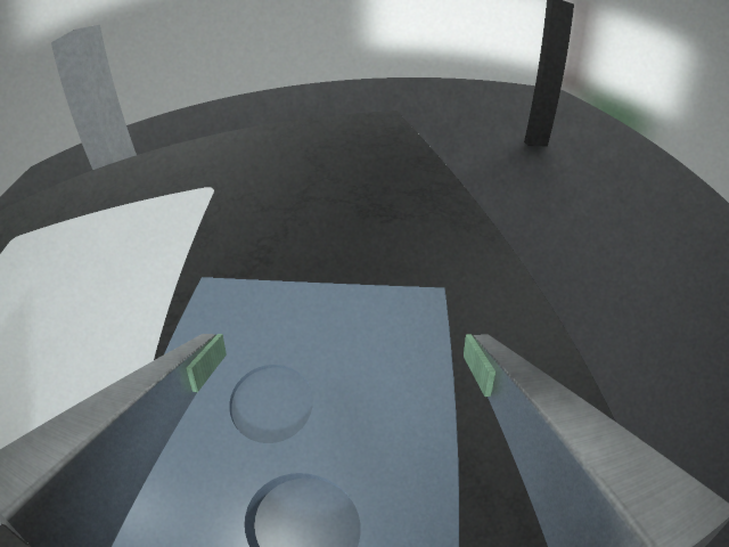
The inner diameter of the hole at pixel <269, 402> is 1.8 in.
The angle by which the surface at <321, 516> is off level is 0 degrees.
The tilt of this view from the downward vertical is 45 degrees.
